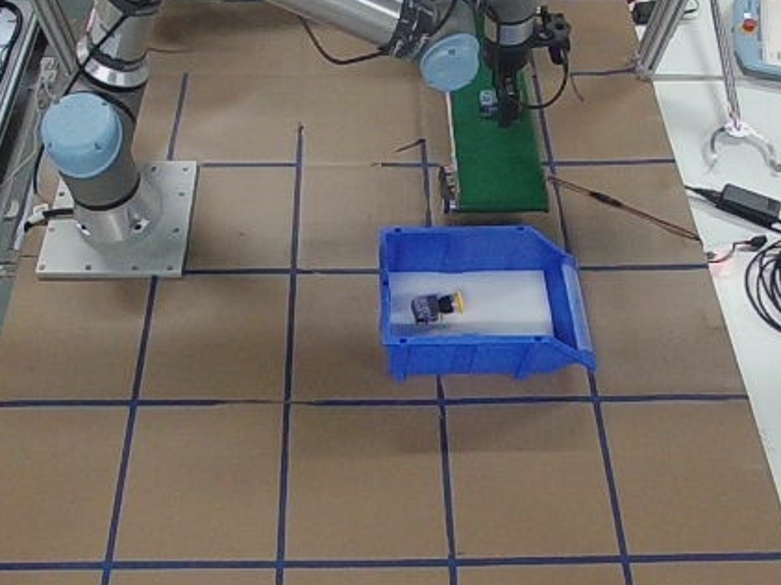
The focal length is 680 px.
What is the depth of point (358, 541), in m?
0.96
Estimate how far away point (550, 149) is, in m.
1.31
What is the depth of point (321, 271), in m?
1.18
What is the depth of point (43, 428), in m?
1.04
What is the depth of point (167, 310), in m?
1.15
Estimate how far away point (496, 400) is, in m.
1.06
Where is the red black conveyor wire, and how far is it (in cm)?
(607, 199), 125.1 cm
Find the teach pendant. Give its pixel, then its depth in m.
(778, 36), 1.526 m
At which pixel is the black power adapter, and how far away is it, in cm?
(754, 204), 129.8 cm
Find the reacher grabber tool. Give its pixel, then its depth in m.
(737, 128), 1.423 m
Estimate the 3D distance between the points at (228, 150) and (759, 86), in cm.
116.1
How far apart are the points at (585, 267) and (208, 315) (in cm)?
65.1
